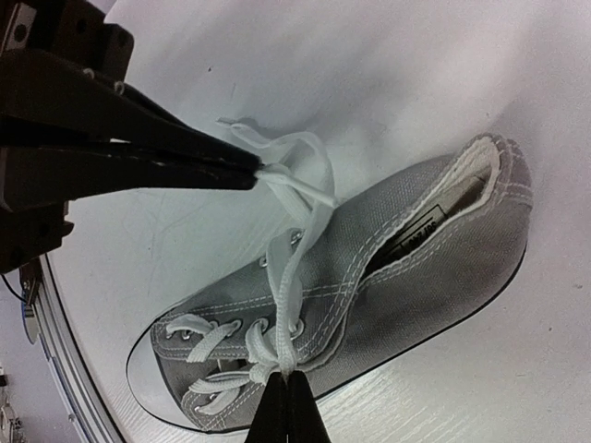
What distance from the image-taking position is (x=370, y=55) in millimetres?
167

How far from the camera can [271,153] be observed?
0.620 feet

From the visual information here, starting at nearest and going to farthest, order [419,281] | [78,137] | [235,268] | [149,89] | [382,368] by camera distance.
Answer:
1. [78,137]
2. [419,281]
3. [382,368]
4. [235,268]
5. [149,89]

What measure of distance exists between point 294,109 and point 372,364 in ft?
0.489

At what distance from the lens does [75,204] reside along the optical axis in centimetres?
32.2

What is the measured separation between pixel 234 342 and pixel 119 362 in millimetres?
200

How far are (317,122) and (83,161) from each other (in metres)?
0.136

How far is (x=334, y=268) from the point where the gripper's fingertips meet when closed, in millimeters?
42

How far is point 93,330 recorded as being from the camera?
280 mm

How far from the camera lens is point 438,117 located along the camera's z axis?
0.482 ft

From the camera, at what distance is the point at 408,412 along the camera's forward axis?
137 millimetres

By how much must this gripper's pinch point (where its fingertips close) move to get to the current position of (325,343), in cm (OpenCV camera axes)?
(1.1, -0.6, 1.8)

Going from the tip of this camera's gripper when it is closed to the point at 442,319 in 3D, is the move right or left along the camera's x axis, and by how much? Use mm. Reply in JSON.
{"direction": "right", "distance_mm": 57}

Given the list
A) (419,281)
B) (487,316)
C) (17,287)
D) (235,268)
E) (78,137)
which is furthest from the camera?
(17,287)

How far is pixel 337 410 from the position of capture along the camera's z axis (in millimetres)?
155

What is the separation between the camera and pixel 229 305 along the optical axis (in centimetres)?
14.0

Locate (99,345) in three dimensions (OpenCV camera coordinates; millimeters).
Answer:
(-196, 128, 273)

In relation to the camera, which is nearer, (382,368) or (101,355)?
(382,368)

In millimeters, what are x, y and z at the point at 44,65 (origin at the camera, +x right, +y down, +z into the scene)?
(-65, -42, 61)

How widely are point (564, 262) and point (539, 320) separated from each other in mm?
30

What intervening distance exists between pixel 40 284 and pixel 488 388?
49.7cm

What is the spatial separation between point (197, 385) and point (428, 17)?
0.246 m

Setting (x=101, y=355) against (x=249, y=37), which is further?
(x=101, y=355)

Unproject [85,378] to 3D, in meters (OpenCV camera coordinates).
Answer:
(-0.229, 0.176, 0.278)

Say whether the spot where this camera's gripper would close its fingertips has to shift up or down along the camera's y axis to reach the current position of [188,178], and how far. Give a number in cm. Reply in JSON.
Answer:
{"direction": "up", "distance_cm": 6.3}

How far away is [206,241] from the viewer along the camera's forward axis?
21.1 cm

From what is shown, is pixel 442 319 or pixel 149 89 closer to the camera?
pixel 442 319
